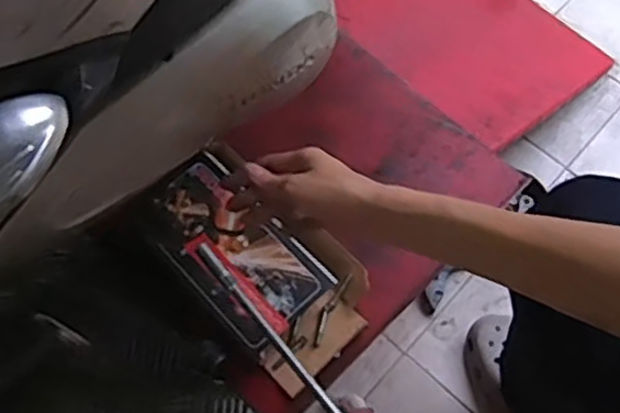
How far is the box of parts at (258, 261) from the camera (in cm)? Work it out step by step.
Edges: (166, 174), (342, 350)
Physical size ≈ 25.5 cm
Apparent size = sqrt((342 - 166)^2 + (350 - 174)^2) = 249 px
Focal length ≈ 720 px
Depth = focal length * physical size / apparent size = 720 * 25.5 / 249 = 73.7 cm
